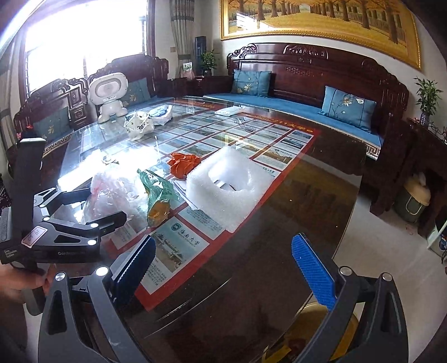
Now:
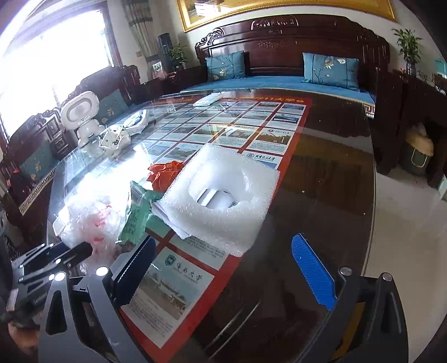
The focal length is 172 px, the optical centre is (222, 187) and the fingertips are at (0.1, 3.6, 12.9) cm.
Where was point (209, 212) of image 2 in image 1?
[220, 190]
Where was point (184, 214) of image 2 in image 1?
[202, 188]
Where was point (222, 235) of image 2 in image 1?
[225, 210]
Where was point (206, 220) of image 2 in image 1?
[217, 194]
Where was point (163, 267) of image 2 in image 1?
[169, 230]
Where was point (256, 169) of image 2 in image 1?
[259, 171]
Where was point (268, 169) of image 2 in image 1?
[268, 175]
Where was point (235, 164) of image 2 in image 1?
[244, 165]
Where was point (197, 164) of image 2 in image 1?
[218, 158]
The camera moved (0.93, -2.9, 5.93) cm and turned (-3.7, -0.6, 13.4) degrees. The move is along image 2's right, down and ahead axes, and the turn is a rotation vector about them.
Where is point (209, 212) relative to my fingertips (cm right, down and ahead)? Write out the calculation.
In image 1: (220, 190)
Lens distortion: small
With the camera's turn undone = (220, 190) rotated by (3.7, 0.6, -13.4) degrees = (221, 179)
Disparity in y = 179 - 212 = -33 px
Pixels from centre = 179 - 187 = -8 px
Depth = (focal length * move down - pixels from centre * move ahead) / disparity = (172 * (-2.9) - (-8) * 5.93) / (-33) = (-498.8 - (-47.44)) / (-33) = -451.36 / (-33) = 13.7 cm
Right of the camera = (x - centre x) * depth / focal length = (209 - 222) * 13.7 / 172 = -1.0 cm
Down from the camera = (y - centre y) * depth / focal length = (212 - 187) * 13.7 / 172 = 2.0 cm
From the fingertips = (right, down, depth) - fingertips = (-1.0, 2.0, 13.7) - (0.1, 3.6, 12.9) = (-1.1, -1.6, 0.8) cm
If I closed now, would that point be between the fingertips? maybe
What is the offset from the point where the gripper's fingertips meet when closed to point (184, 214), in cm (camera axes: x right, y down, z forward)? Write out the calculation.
In image 1: (202, 188)
Lens distortion: small
With the camera's turn undone = (202, 188) rotated by (3.7, 0.6, -13.4) degrees = (203, 181)
Disparity in y = 181 - 214 = -33 px
Pixels from centre = 181 - 187 = -6 px
Depth = (focal length * move down - pixels from centre * move ahead) / disparity = (172 * (-2.9) - (-6) * 5.93) / (-33) = (-498.8 - (-35.58)) / (-33) = -463.22 / (-33) = 14.0 cm
Right of the camera = (x - centre x) * depth / focal length = (184 - 222) * 14.0 / 172 = -3.1 cm
Down from the camera = (y - centre y) * depth / focal length = (214 - 187) * 14.0 / 172 = 2.2 cm
From the fingertips = (right, down, depth) - fingertips = (-3.1, 2.2, 14.0) - (0.1, 3.6, 12.9) = (-3.2, -1.4, 1.1) cm
If I closed now, would that point be between the fingertips? maybe
